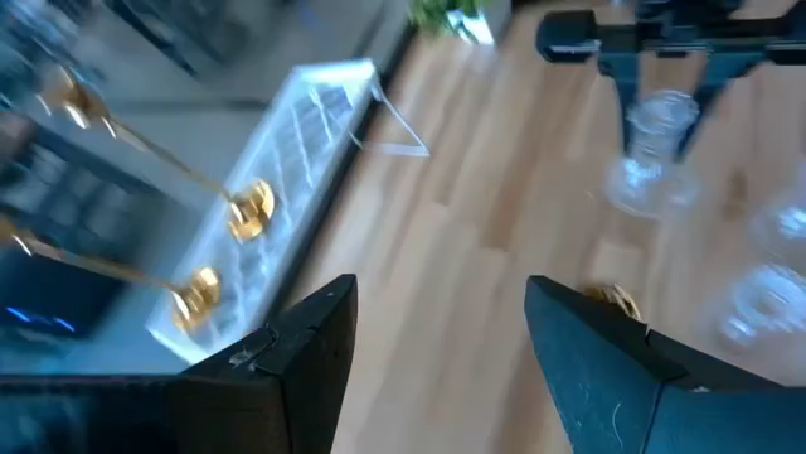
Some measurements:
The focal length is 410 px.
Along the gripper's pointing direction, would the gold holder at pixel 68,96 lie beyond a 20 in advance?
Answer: No
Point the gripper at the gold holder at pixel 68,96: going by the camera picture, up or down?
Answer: Needs to go up.
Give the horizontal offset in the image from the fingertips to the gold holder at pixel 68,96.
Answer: 10.7 in left.
